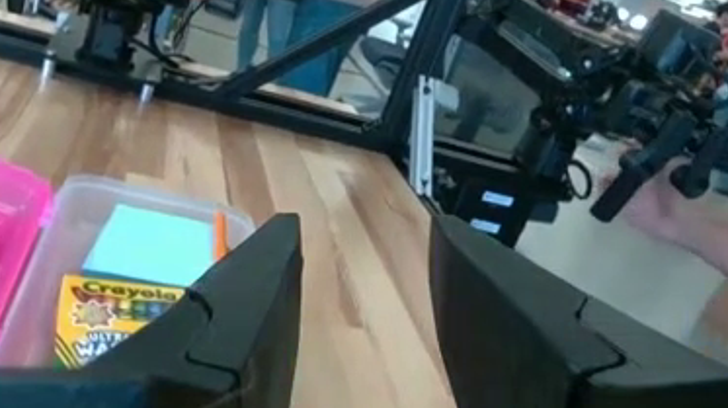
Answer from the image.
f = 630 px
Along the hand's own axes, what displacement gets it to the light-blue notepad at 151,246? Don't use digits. Five inches left, six inches down, ten inches forward
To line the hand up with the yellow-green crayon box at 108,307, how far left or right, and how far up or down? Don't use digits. Five inches left, five inches down
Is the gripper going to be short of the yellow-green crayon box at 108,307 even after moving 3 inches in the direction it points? Yes
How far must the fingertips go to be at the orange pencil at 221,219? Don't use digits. Thirteen inches
